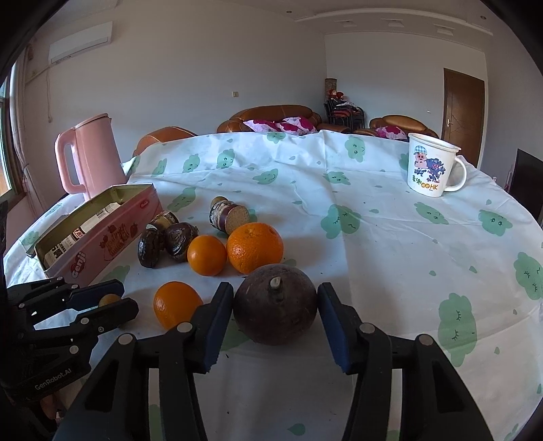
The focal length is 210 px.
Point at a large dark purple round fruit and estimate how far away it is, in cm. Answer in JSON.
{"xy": [276, 309], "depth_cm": 9.9}
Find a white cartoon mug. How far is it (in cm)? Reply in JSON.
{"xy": [433, 165], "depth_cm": 25.0}
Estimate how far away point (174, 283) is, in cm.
12.8
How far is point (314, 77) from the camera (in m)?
3.370
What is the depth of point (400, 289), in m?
0.143
